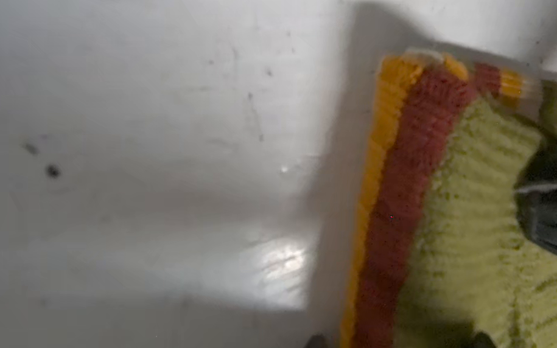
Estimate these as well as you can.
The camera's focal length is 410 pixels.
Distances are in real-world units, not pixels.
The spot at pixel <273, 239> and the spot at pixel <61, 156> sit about 3.9 cm from each other.
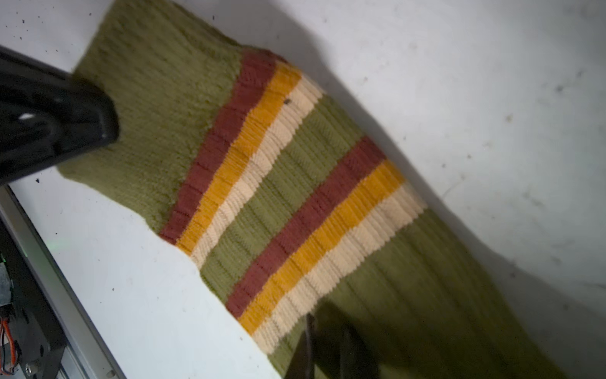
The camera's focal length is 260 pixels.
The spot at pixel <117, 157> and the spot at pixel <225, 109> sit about 4.7 cm from each other.
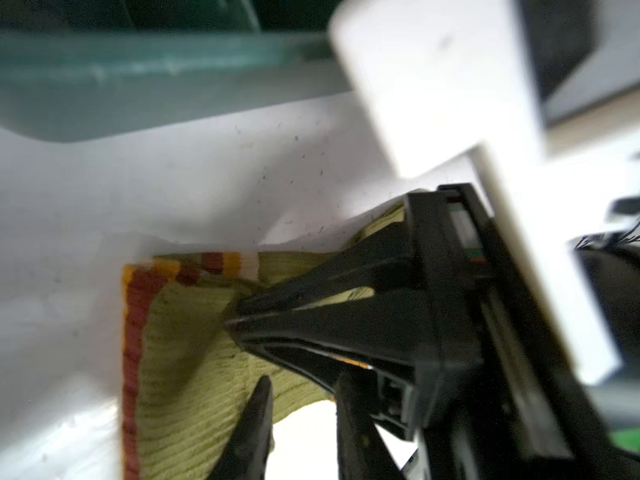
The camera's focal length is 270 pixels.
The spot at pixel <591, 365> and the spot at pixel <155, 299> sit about 12.2 cm from each other.
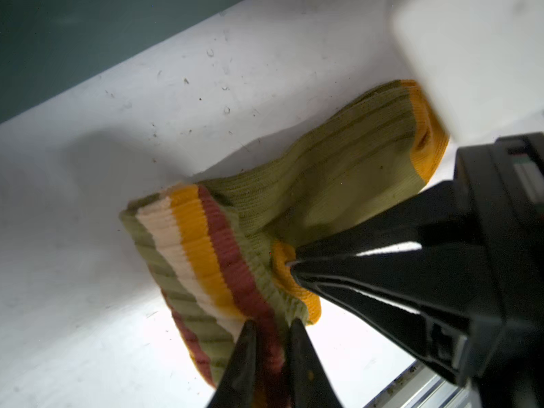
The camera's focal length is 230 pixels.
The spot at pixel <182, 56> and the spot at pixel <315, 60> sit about 7.5 cm from each other.
